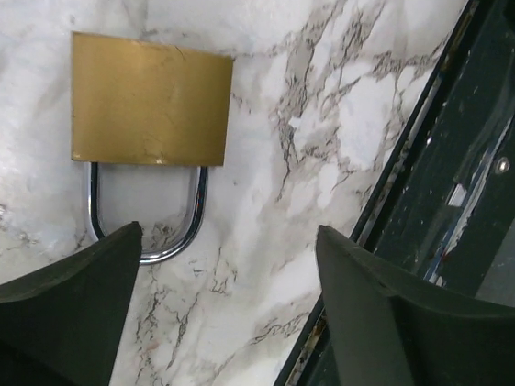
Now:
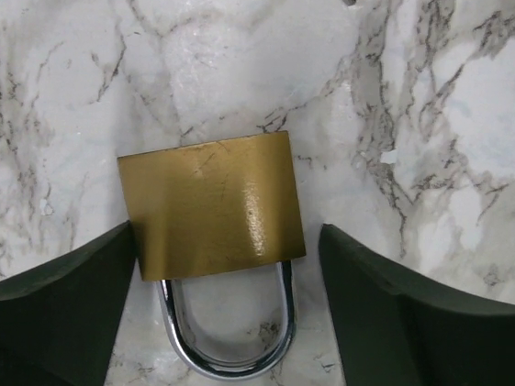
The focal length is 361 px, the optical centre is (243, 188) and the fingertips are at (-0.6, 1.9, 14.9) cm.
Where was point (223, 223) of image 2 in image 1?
[164, 121]
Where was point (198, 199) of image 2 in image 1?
[150, 93]
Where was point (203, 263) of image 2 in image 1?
[138, 153]
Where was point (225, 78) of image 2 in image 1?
[199, 1]
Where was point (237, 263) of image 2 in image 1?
[168, 159]
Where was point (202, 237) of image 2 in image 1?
[142, 129]
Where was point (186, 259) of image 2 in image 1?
[123, 145]
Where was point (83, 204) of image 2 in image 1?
[15, 55]
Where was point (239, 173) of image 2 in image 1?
[188, 83]
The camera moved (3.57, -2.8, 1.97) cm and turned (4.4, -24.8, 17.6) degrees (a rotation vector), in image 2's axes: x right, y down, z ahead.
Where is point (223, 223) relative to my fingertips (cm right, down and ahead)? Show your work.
Same point in image 1: (164, 121)
Lens distortion: small
Corrected for the turn = (164, 121) rotated by (-4.4, 24.8, -17.6) degrees = (308, 152)
Shift in x = 308 − 223 = 85 px
Pixels from centre = 308 − 243 = 65 px
Depth = (focal length × move right − pixels from centre × move ahead) ÷ shift = (361 × 3.57 − 65 × 1.97) ÷ 85 = (1288.77 − 128.05) ÷ 85 = 1160.72 ÷ 85 = 13.7 cm
Right of the camera = (x − centre x) × depth ÷ focal length = (223 − 243) × 13.7 ÷ 361 = -0.8 cm
Down from the camera = (y − centre y) × depth ÷ focal length = (223 − 188) × 13.7 ÷ 361 = 1.3 cm
From the fingertips = (right, down, depth) − fingertips = (-0.8, 1.3, 13.7) − (-0.6, 1.9, 14.9) = (-0.2, -0.6, -1.2) cm
Between the fingers? maybe
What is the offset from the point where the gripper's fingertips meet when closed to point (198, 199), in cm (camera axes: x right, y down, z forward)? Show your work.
Same point in image 1: (150, 93)
Lens distortion: small
Corrected for the turn = (150, 93) rotated by (-4.4, 24.8, -17.6) degrees = (288, 132)
Shift in x = 288 − 198 = 90 px
Pixels from centre = 288 − 243 = 45 px
Depth = (focal length × move right − pixels from centre × move ahead) ÷ shift = (361 × 3.57 − 45 × 1.97) ÷ 90 = (1288.77 − 88.65) ÷ 90 = 1200.12 ÷ 90 = 13.3 cm
Right of the camera = (x − centre x) × depth ÷ focal length = (198 − 243) × 13.3 ÷ 361 = -1.7 cm
Down from the camera = (y − centre y) × depth ÷ focal length = (199 − 188) × 13.3 ÷ 361 = 0.4 cm
From the fingertips = (right, down, depth) − fingertips = (-1.7, 0.4, 13.3) − (-0.6, 1.9, 14.9) = (-1.1, -1.5, -1.6) cm
Between the fingers? no
